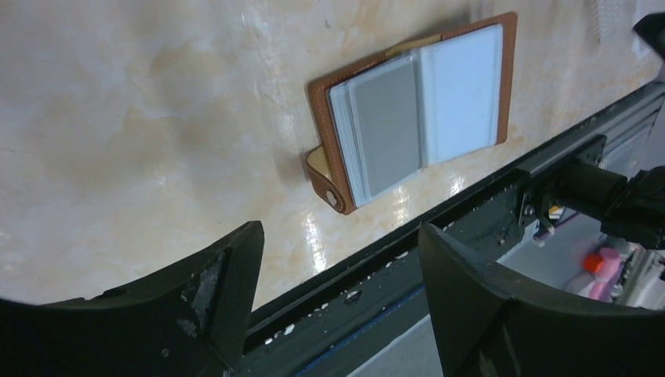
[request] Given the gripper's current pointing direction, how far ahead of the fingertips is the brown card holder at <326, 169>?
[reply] Something like 7.7 centimeters.
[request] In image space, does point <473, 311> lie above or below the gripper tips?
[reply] Point <473, 311> appears below the gripper tips in the photo.
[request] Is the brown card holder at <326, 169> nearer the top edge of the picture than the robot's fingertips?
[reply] Yes.
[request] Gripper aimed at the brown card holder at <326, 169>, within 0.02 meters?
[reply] no
